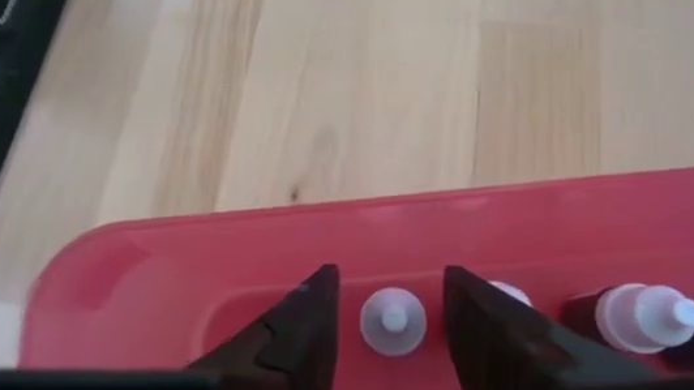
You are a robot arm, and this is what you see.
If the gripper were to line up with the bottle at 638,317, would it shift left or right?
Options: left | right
right
